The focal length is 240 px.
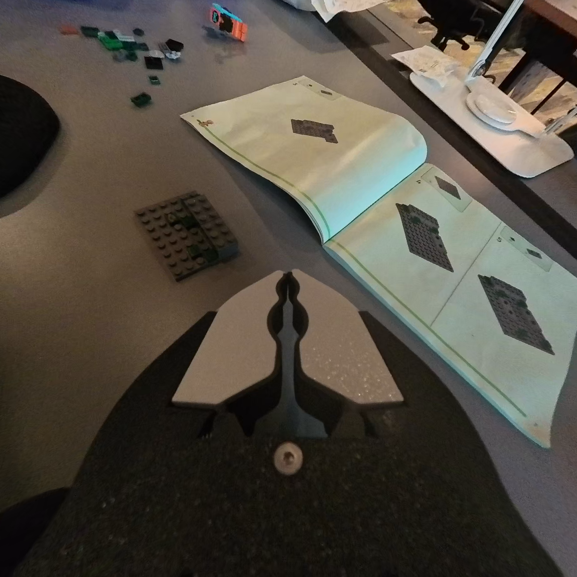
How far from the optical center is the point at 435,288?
19.6 cm

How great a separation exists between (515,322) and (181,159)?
0.311 meters

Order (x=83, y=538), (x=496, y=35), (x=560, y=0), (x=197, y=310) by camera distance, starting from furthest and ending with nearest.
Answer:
(x=560, y=0) → (x=496, y=35) → (x=197, y=310) → (x=83, y=538)

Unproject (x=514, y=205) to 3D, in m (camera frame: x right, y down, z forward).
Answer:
(0.252, -0.092, 0.270)

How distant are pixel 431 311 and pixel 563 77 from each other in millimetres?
1680

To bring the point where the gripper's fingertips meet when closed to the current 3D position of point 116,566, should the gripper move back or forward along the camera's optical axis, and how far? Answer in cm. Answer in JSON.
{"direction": "back", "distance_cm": 10.7}

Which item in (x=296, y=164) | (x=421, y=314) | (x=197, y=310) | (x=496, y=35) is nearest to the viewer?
(x=197, y=310)

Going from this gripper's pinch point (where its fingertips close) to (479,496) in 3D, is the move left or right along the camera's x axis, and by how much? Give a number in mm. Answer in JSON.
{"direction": "right", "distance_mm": 37}

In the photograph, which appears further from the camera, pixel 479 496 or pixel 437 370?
pixel 437 370

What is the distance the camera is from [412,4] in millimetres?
2824

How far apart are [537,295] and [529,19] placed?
1.737m

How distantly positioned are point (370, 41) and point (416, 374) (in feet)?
1.764

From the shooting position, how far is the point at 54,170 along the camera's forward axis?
7.16 inches

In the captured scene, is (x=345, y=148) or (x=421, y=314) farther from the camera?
(x=345, y=148)

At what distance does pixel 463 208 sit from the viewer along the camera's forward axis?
0.245m

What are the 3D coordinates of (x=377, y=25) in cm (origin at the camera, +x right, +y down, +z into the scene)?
(15.6, -45.9, 42.2)

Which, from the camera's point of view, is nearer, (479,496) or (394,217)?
(479,496)

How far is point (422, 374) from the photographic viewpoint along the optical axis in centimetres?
7.1

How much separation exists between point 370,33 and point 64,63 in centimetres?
44.1

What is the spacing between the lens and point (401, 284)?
0.192 m

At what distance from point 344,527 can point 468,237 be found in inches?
10.36

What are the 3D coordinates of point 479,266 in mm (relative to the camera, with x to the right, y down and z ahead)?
(171, -19, 216)

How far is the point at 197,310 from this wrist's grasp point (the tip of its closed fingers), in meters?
0.065

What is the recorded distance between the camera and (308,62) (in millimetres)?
323

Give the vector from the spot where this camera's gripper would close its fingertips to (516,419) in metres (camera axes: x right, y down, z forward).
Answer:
(0.152, 0.096, 0.018)

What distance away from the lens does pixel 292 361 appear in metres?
0.154

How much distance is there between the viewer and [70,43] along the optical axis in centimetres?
24.9
